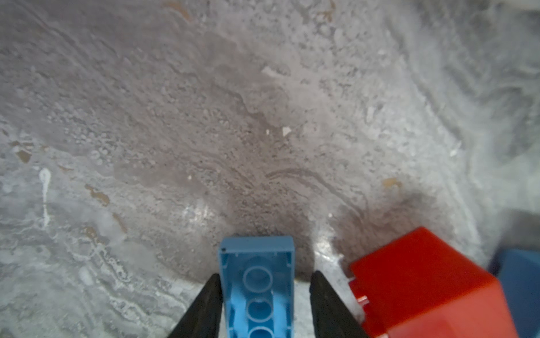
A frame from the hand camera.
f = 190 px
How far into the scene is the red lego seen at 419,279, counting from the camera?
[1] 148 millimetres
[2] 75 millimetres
[2] 75 millimetres
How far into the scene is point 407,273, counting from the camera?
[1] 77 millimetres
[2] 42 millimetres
[1] 77 millimetres
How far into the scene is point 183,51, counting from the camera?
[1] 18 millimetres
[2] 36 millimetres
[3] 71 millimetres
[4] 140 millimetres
[3] 71 millimetres
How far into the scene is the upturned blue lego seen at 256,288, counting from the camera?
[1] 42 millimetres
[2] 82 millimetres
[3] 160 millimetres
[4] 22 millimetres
[2] 82 millimetres
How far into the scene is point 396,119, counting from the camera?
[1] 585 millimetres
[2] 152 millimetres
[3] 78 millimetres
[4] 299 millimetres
[3] 78 millimetres
